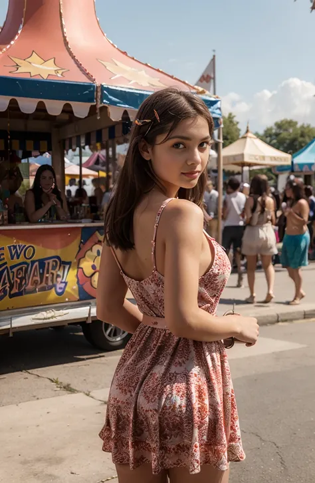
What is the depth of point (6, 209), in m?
6.297
